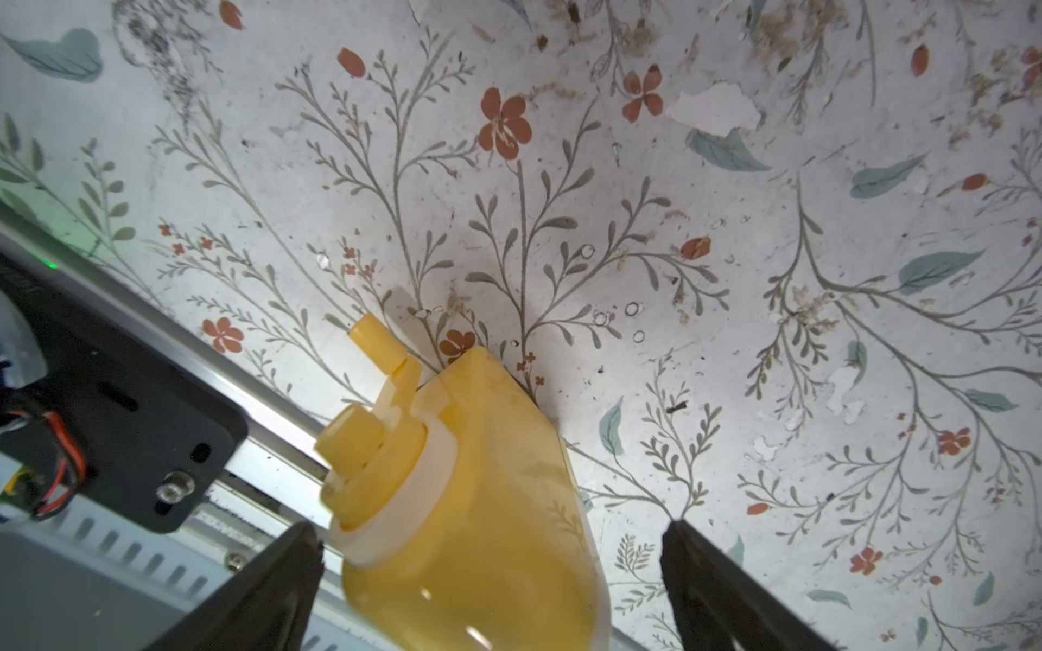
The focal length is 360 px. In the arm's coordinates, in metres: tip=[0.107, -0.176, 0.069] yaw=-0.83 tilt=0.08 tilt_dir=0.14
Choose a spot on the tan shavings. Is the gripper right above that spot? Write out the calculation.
Tan shavings: pixel (781, 28)
Spot straight below the gripper: (489, 383)
Error right in the image ~ 0.095 m
Error up in the image ~ 0.119 m
Image right, in the arm's axes = (cos(yaw), sin(yaw)) = (cos(-0.83), sin(-0.83)) = (0.675, -0.738)
Image up, in the arm's axes = (-sin(yaw), cos(yaw)) = (0.738, 0.675)
Move = error right * image right + error up * image up = 0.095 * (0.675, -0.738) + 0.119 * (0.738, 0.675) = (0.152, 0.010) m
Target = tip + move = (0.107, -0.176) + (0.152, 0.010) = (0.259, -0.166) m
Distance to move = sqrt(0.152**2 + 0.010**2) = 0.152 m
Lined up (within 0.02 m)? 0.152 >= 0.02, so no
